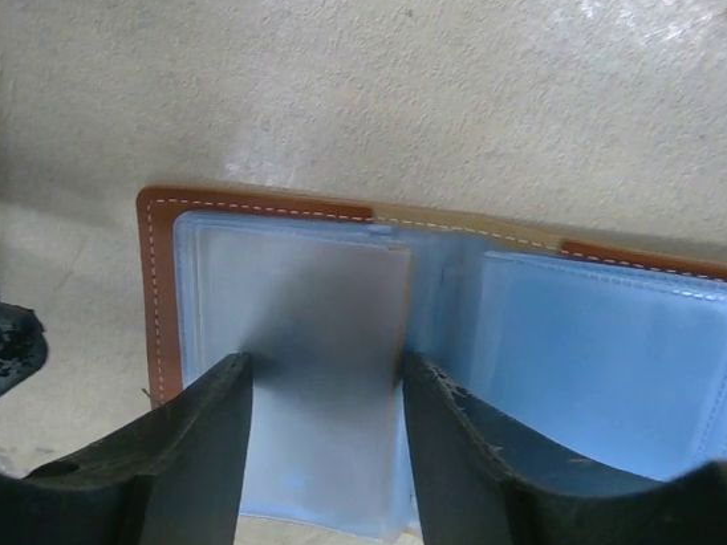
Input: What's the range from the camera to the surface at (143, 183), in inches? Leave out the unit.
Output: 5.6
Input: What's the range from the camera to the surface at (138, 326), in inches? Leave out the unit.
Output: 6.3
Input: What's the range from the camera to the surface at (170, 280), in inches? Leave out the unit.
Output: 5.8
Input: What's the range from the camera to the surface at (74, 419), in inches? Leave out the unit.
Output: 7.1
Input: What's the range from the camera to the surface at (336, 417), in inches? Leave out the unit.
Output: 6.1
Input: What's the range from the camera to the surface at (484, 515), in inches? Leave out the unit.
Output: 2.9
